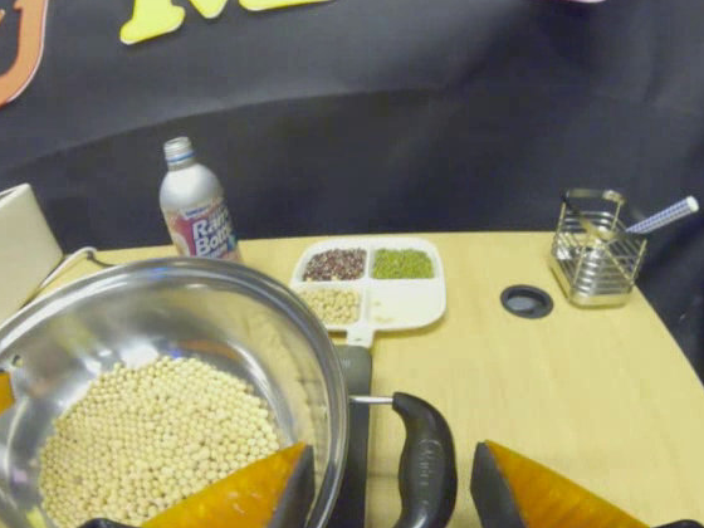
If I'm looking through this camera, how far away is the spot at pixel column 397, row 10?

462 mm.

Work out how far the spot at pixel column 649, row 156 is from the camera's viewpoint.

518 mm.

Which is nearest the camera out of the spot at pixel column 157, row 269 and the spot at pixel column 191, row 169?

The spot at pixel column 157, row 269.

